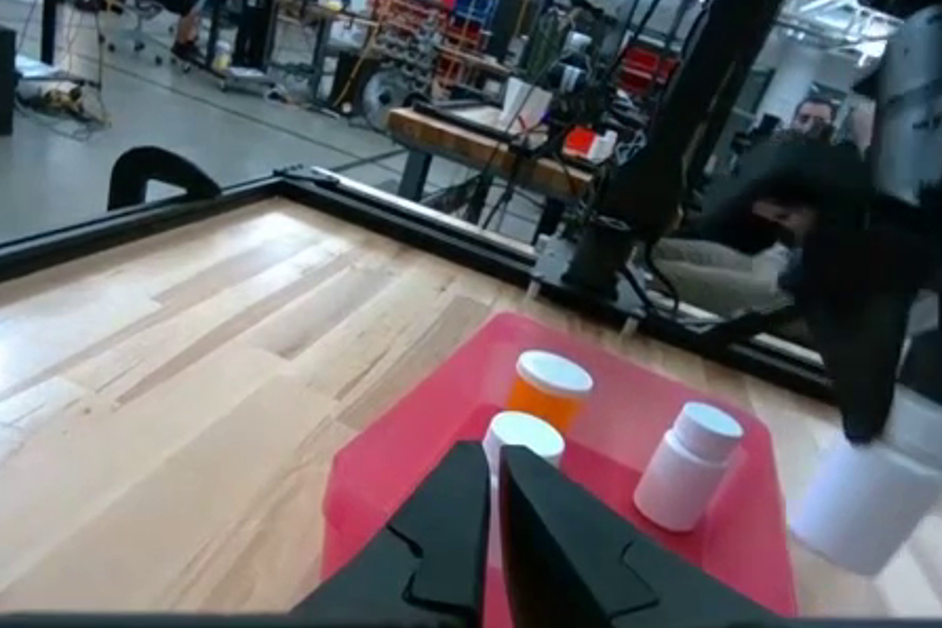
> Should the robot shift its gripper right or left to close the space between the gripper and the white bottle @ <688, 460>?
Right.
> Are the fingertips left or right of the orange bottle @ <553, 378> from this viewpoint?
Left.
> After the gripper moves 7 inches in its pointing direction, are the fingertips short of the point level with the white bottle @ <688, 460>? True or false?
True.
